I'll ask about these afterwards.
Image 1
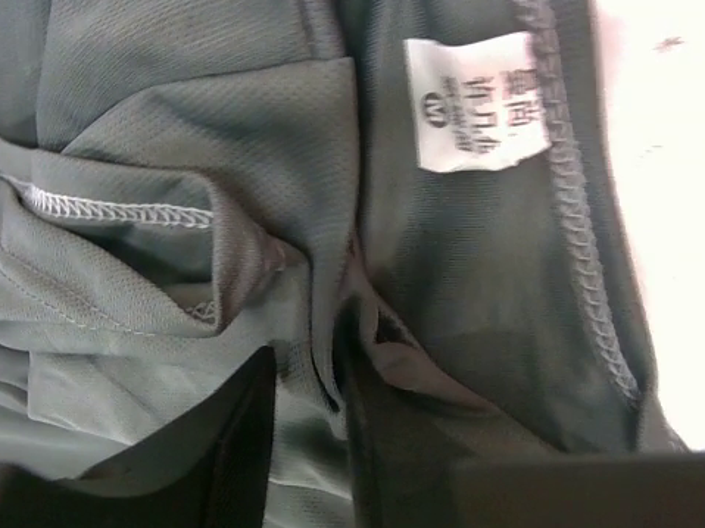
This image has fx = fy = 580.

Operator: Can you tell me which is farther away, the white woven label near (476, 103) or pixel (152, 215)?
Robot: pixel (152, 215)
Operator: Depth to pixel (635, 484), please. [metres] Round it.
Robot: 0.03 metres
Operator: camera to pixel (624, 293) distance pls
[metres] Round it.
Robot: 0.11 metres
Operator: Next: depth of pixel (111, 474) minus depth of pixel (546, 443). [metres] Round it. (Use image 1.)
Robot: -0.05 metres
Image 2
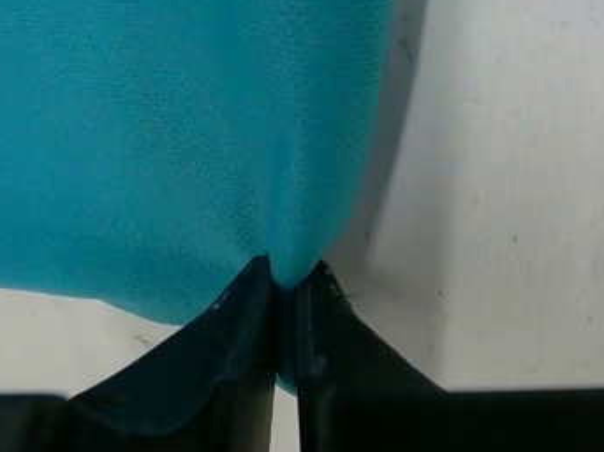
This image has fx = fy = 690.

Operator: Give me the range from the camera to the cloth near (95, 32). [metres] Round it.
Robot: 0.14 metres
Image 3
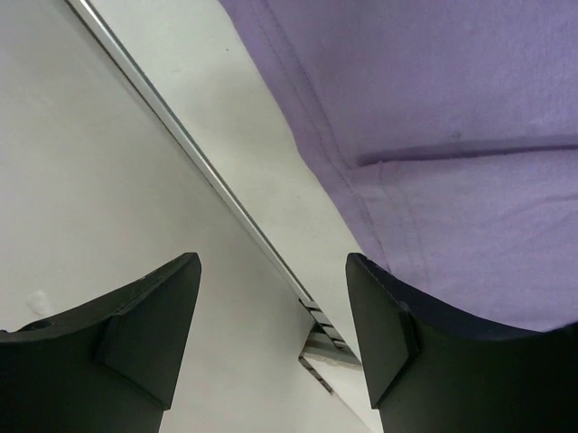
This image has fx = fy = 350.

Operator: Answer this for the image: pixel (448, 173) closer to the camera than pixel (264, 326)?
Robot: yes
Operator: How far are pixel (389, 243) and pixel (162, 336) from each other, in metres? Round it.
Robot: 0.12 metres
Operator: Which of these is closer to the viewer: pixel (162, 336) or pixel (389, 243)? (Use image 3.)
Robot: pixel (162, 336)
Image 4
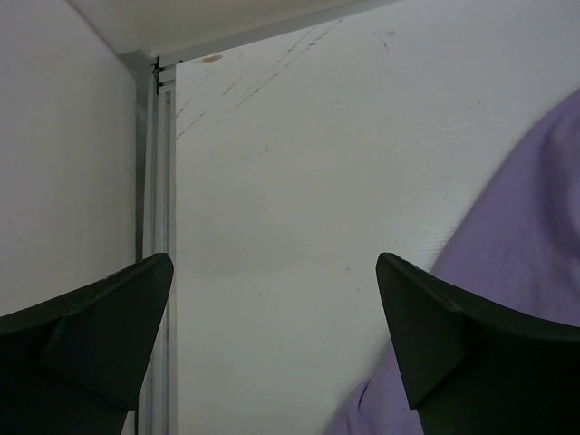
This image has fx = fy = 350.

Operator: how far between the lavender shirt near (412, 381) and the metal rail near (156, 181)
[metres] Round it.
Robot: 0.43 metres
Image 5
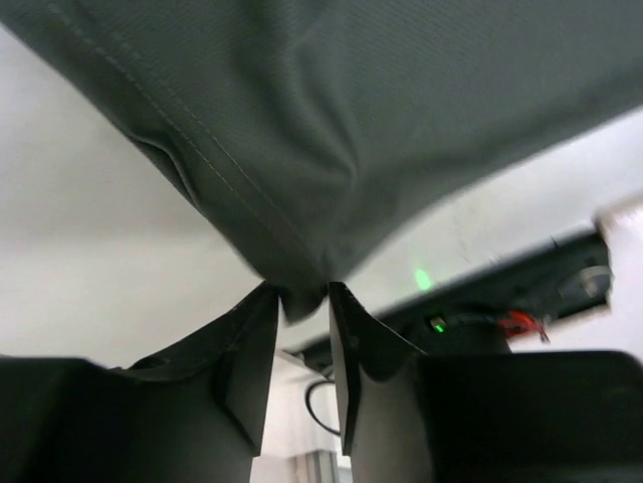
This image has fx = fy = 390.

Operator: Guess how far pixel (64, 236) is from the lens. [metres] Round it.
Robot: 0.16 metres
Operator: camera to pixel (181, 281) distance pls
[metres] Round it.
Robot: 0.20 metres
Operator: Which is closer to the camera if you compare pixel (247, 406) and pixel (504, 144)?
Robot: pixel (247, 406)
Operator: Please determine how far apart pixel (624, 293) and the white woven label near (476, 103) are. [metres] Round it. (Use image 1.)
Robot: 0.04 metres
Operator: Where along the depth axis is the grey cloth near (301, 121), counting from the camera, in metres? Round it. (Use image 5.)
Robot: 0.13 metres
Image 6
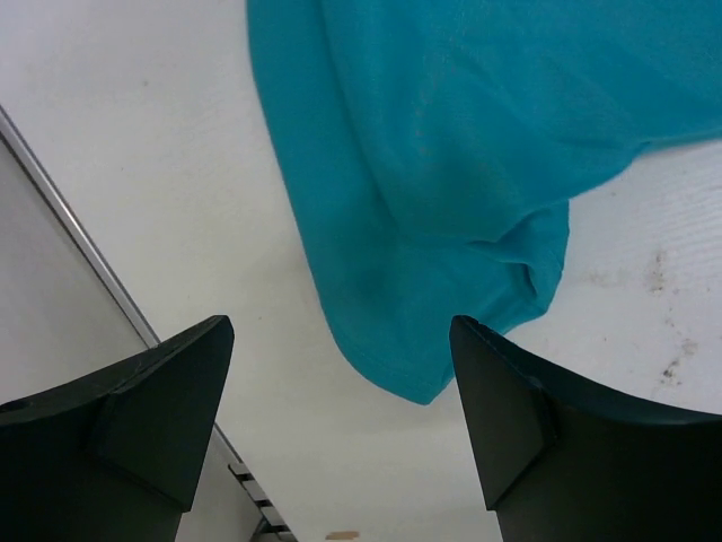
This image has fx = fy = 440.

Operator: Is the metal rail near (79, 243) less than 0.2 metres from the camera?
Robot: no
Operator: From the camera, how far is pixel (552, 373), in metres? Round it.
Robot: 0.09 metres
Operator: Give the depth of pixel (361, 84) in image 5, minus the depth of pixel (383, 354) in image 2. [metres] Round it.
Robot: 0.03 metres
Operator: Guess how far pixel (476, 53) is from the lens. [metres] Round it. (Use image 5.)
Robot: 0.12 metres
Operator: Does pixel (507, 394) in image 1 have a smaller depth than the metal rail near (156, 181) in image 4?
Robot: yes
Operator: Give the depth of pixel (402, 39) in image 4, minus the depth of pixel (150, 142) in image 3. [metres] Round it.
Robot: 0.17 metres
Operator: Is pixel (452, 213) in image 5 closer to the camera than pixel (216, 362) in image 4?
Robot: yes
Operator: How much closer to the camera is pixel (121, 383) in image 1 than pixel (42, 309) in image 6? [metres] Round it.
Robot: 0.14 metres
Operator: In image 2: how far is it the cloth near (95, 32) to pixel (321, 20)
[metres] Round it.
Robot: 0.05 metres
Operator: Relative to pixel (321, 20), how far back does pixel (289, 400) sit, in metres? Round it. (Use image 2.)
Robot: 0.05 metres
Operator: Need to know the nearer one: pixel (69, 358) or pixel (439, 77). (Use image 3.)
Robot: pixel (69, 358)
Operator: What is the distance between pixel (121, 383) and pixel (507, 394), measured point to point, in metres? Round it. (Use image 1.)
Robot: 0.12 metres
